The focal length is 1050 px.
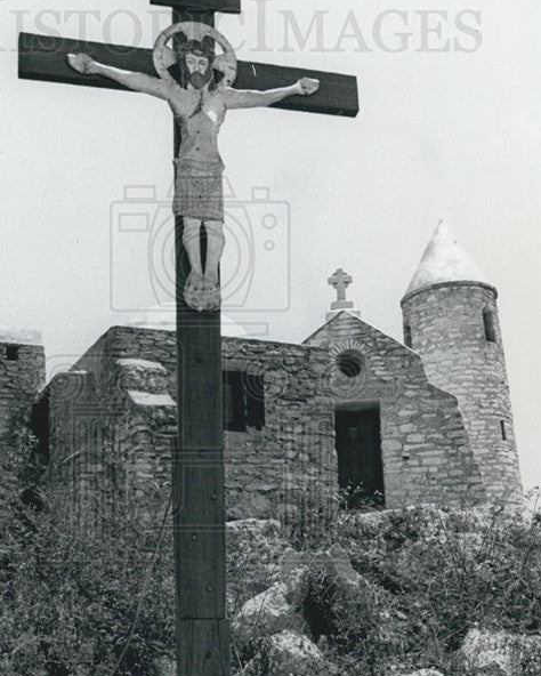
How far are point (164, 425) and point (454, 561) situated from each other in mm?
3428

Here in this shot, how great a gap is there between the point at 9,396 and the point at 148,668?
6778mm

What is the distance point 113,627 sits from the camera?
25.4 feet

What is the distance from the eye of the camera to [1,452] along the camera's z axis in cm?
1339

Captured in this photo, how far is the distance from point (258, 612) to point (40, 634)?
1676 millimetres

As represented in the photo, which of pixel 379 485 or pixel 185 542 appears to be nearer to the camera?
pixel 185 542

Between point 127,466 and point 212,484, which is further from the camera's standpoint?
point 127,466

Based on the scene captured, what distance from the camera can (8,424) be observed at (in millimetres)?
13493

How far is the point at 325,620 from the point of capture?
869 centimetres

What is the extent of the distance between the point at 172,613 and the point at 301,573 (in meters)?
1.44

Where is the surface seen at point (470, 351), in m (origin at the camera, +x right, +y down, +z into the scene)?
(3.58, 0.25, 19.05)

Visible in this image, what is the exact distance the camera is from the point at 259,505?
1215 cm

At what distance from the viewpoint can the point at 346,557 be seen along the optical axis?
31.4 feet

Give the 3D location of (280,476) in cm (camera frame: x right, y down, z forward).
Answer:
(12, 166, 1249)

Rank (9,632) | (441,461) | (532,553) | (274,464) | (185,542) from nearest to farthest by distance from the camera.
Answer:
1. (185,542)
2. (9,632)
3. (532,553)
4. (274,464)
5. (441,461)

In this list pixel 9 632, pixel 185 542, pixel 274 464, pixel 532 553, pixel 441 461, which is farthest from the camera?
pixel 441 461

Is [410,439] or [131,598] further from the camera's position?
[410,439]

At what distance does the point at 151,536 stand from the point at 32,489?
168 inches

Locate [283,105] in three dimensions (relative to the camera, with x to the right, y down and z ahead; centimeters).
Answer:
(6, -110, 505)

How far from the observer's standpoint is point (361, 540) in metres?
11.3

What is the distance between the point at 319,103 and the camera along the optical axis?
202 inches

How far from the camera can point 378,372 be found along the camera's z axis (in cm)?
1735

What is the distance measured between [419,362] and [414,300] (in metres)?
2.75
